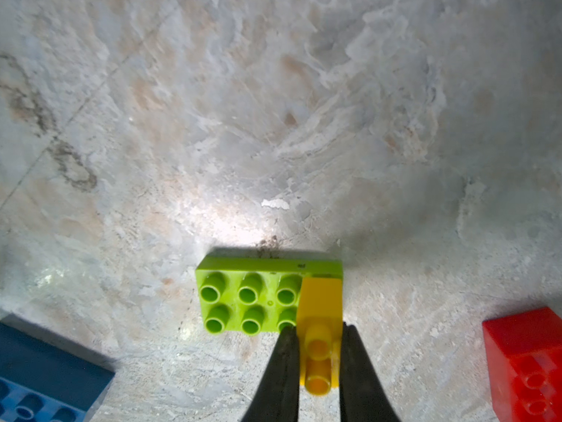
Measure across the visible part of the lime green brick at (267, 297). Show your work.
True size ≈ 3.1 cm
Opposite edges: (267, 331), (269, 259)
Size in pixels = √((269 - 267)² + (331 - 259)²) = 72 px
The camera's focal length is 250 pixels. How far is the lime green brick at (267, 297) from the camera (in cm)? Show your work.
Depth = focal length · true size / size in pixels = 250 · 3.1 / 72 = 10.8 cm
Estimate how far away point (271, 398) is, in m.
0.063
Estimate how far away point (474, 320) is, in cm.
12.3
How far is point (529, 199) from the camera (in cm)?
10.2
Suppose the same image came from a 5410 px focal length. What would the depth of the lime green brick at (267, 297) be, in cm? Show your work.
Depth = focal length · true size / size in pixels = 5410 · 3.1 / 72 = 232.9 cm
